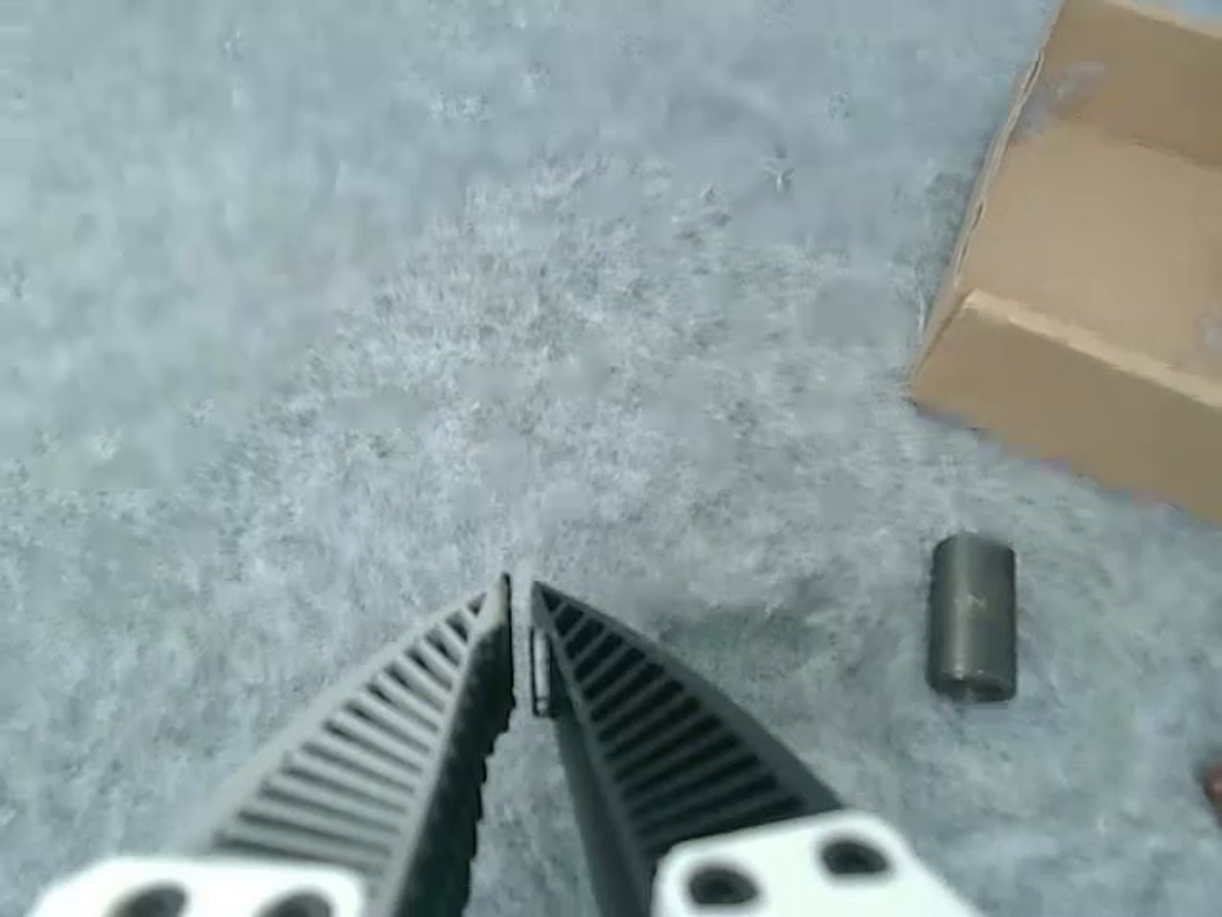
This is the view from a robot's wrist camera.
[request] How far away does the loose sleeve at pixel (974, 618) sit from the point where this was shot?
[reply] 0.188 m
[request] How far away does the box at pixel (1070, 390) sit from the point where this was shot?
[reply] 0.210 m
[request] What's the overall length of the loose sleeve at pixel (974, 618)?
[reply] 0.037 m
